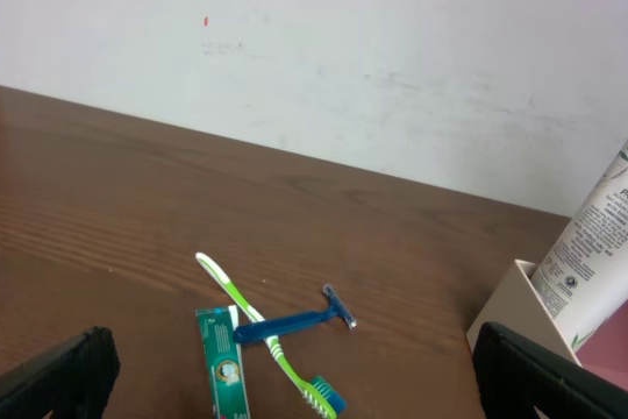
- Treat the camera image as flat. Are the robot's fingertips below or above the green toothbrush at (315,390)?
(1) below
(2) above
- 2
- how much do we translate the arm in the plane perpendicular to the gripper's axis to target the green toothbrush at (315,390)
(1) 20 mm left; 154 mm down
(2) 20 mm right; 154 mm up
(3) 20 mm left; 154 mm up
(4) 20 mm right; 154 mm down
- 4
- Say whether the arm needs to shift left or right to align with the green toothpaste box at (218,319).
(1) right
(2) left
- 2
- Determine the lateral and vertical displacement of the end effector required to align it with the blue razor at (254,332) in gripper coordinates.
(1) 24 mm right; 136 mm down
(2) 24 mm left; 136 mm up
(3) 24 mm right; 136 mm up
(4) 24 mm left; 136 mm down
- 4
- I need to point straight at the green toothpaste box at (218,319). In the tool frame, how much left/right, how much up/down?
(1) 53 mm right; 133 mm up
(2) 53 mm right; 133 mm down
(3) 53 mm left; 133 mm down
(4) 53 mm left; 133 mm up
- 3
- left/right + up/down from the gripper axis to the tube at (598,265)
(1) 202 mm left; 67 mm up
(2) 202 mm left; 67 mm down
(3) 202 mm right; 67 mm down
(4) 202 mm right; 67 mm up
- 3
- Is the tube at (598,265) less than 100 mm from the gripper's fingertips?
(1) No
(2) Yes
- 1
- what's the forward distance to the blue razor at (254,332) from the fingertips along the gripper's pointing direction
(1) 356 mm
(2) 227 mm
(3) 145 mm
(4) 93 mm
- 3
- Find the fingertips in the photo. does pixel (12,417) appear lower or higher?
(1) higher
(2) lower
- 2
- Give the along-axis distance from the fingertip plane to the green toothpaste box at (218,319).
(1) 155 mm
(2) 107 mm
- 1
